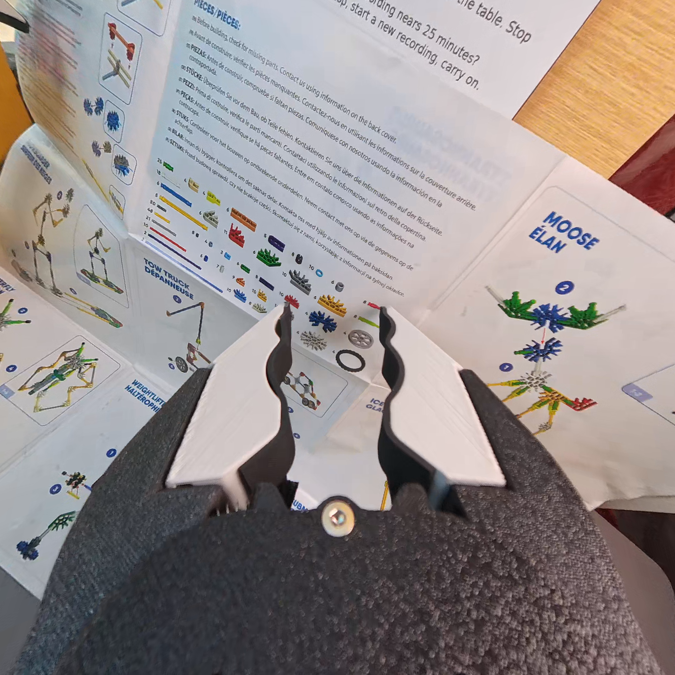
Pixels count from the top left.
pixel x=583, y=180 or pixel x=37, y=442 farther away	pixel x=37, y=442
pixel x=655, y=214 or pixel x=674, y=574 farther away	pixel x=674, y=574
pixel x=600, y=206 or pixel x=674, y=542 farther away	pixel x=674, y=542
